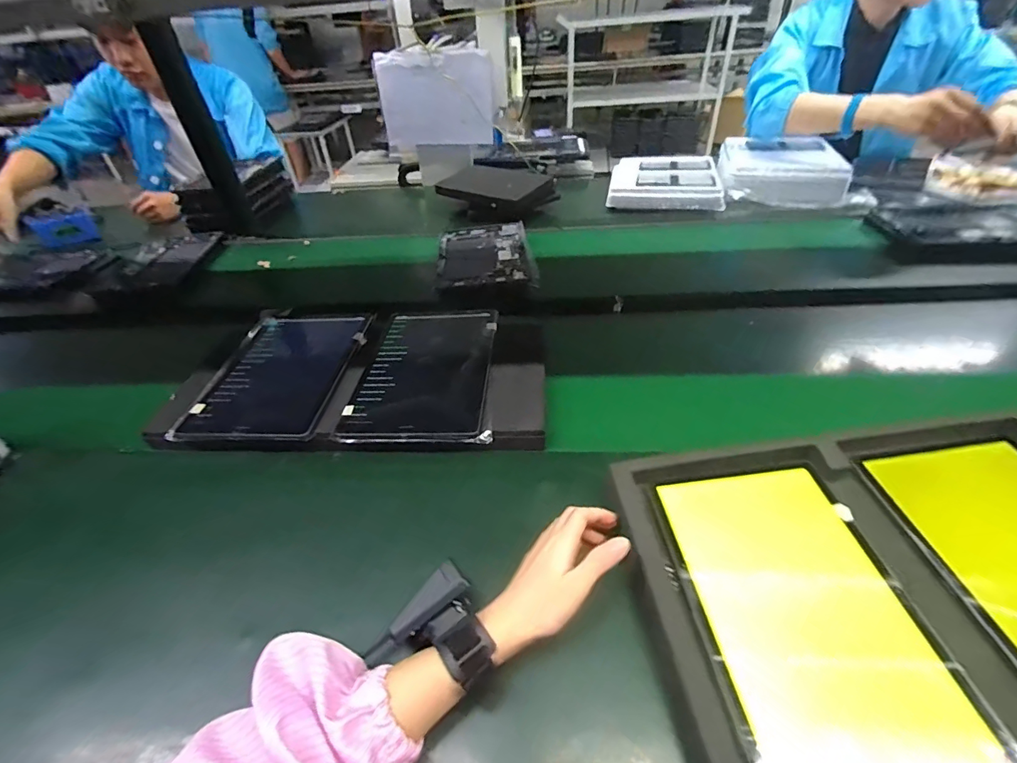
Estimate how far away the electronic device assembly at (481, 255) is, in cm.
86.4
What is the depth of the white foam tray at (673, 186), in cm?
110.7
